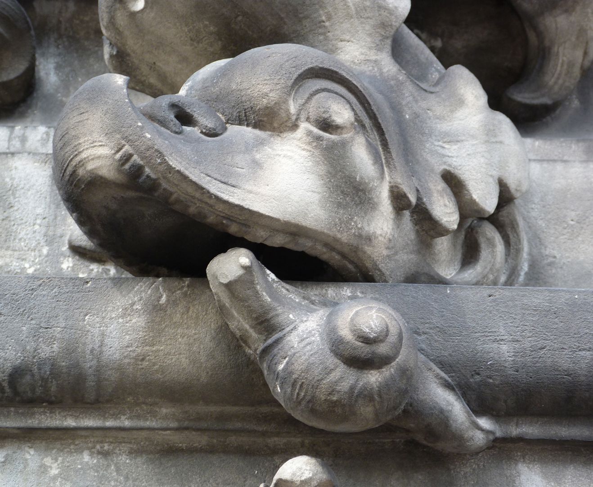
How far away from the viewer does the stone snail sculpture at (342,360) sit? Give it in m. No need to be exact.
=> Around 1.2 metres.
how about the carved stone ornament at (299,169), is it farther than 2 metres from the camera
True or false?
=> False
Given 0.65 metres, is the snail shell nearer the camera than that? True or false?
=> False
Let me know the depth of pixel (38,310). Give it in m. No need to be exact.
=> It's 1.3 metres away.
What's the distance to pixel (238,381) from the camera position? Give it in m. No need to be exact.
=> Its depth is about 1.3 metres.
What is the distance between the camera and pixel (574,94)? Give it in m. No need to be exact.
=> I'd say 1.7 metres.
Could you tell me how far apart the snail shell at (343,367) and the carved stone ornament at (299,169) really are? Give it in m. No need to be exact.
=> It comes to 0.2 metres.
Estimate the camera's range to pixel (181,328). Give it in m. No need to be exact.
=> About 1.3 metres from the camera.
